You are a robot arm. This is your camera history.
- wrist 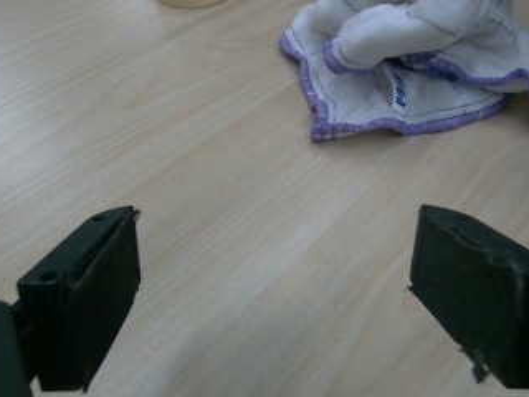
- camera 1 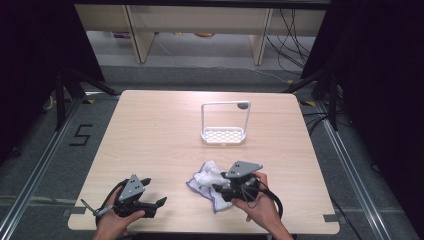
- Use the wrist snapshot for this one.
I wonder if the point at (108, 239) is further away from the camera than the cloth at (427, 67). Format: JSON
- {"result": false}
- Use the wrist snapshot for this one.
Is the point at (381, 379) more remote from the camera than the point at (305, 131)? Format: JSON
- {"result": false}
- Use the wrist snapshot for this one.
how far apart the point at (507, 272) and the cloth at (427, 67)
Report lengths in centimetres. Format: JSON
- {"result_cm": 16.6}
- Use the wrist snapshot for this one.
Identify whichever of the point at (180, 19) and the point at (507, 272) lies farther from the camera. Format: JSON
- {"result": "point at (180, 19)"}
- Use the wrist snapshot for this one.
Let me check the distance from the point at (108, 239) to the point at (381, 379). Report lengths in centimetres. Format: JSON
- {"result_cm": 9.9}
